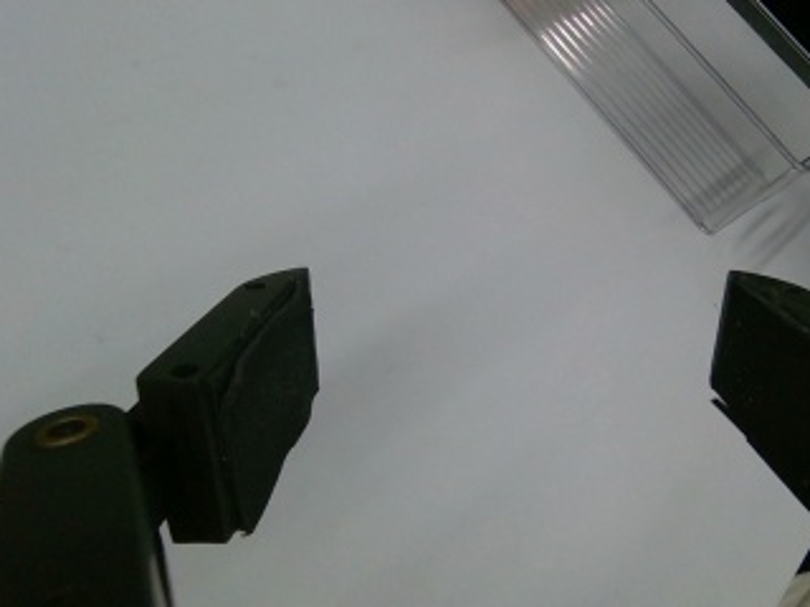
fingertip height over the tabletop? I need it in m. 0.138
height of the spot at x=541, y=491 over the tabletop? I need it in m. 0.000
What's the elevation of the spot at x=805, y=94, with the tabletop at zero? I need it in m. 0.059
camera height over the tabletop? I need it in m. 0.229
